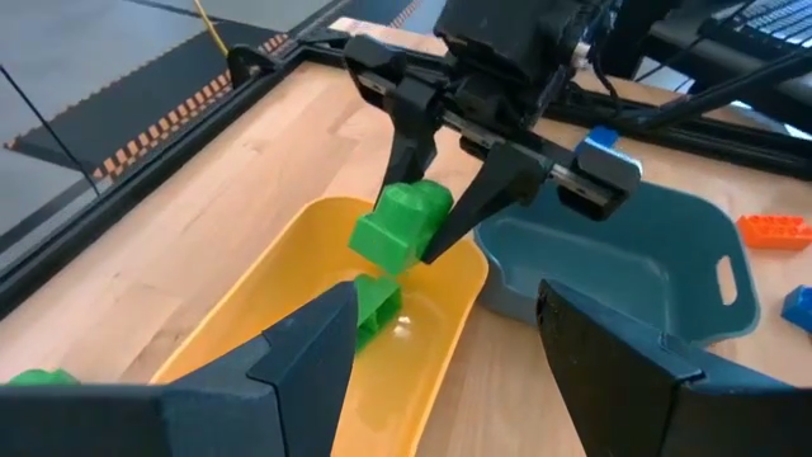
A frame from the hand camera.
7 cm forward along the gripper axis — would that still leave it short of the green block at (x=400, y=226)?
Yes

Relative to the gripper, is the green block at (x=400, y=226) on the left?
Yes

